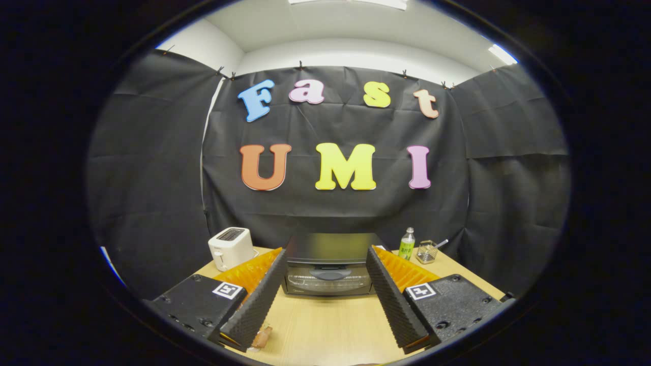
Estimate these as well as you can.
Operator: If you stretched a string from the point at (412, 110) straight to the point at (299, 300), how long would it be (millimeters)? Answer in a sentence.
Robot: The straight-line distance between the point at (412, 110) and the point at (299, 300) is 1318 mm.
Operator: Work out how far the point at (320, 104) is from the point at (440, 234). I need it in millimeters. Answer in a sentence.
Robot: distance from the point at (320, 104) to the point at (440, 234) is roughly 1241 mm
Operator: closest to cam between the point at (349, 277) and the point at (282, 142)? Answer in a sentence.
Robot: Comparing how far the point at (349, 277) and the point at (282, 142) are from the camera, the nearer is the point at (349, 277).
Operator: Could you check if the point at (320, 104) is closer to the camera than 630 mm? Answer yes or no.
Robot: no
Operator: Is the point at (299, 300) nearer the camera than the point at (440, 234), or is it the reverse? Answer in a sentence.
Robot: In the depth comparison of the point at (299, 300) and the point at (440, 234), the closer one is the point at (299, 300).
Operator: Give an estimate of the distance between the point at (282, 142) and the point at (349, 277). I need it in millimeters. Answer in a sentence.
Robot: The direct distance between the point at (282, 142) and the point at (349, 277) works out to 858 mm.
Operator: What's the distance from my viewpoint to the point at (296, 169) (millimeters)? Tell me briefly.
Robot: The point at (296, 169) sits 907 mm from the camera.
